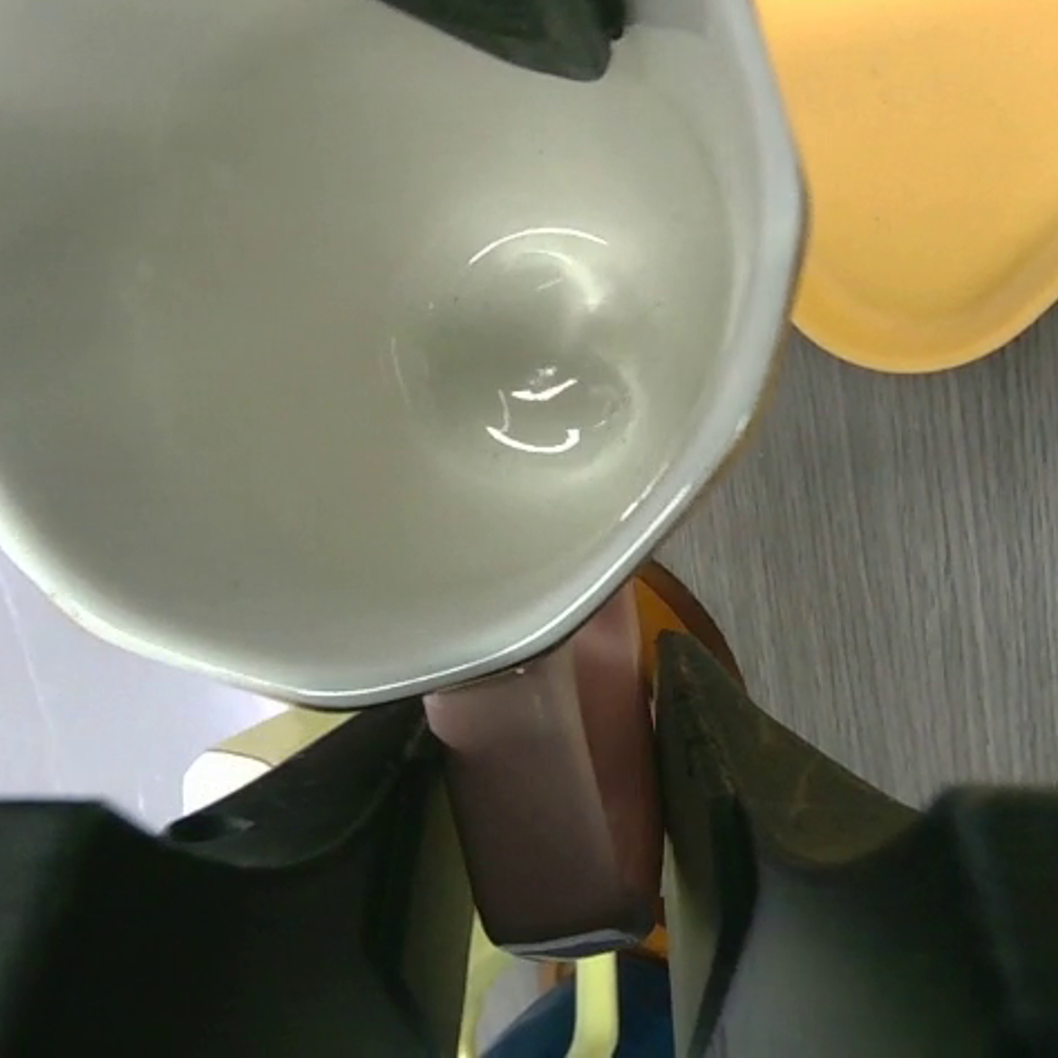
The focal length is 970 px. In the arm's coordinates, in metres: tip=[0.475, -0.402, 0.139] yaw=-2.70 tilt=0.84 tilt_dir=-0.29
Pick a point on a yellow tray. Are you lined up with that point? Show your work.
Yellow tray: at (1007, 108)
Going straight down, the gripper lands at: (873, 478)
Error right in the picture ~ 0.021 m
Error up in the picture ~ 0.080 m
Picture right, in the arm's axes = (cos(yaw), sin(yaw)) = (cos(-2.70), sin(-2.70)) = (-0.904, -0.427)
Picture up, in the arm's axes = (-sin(yaw), cos(yaw)) = (0.427, -0.904)
Move = error right * picture right + error up * picture up = 0.021 * (-0.904, -0.427) + 0.080 * (0.427, -0.904) = (0.015, -0.081) m
New position = tip + move = (0.475, -0.402) + (0.015, -0.081) = (0.490, -0.483) m
Length of the move = sqrt(0.015**2 + (-0.081)**2) = 0.082 m
Lined up (within 0.02 m)? 0.082 >= 0.02, so no
